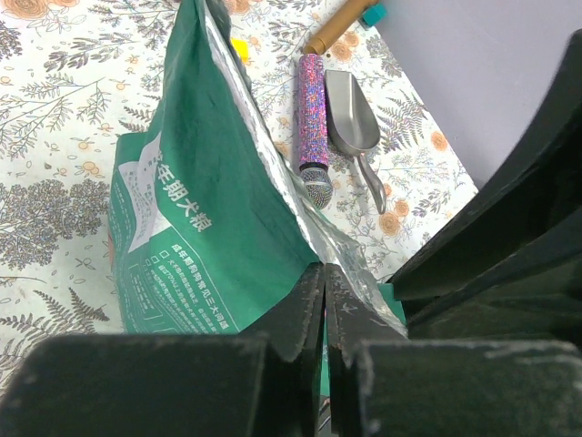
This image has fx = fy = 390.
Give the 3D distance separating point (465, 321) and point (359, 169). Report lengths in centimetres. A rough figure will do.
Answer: ~49 cm.
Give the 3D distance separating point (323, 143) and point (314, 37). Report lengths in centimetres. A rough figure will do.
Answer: ~19 cm.
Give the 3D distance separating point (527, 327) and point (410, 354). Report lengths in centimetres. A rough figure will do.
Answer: ~13 cm.
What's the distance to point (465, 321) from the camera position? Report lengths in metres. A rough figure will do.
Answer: ~0.14 m.
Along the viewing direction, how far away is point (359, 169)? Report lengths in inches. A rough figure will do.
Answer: ~24 in.
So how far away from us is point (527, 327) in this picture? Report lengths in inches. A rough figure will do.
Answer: ~5 in.
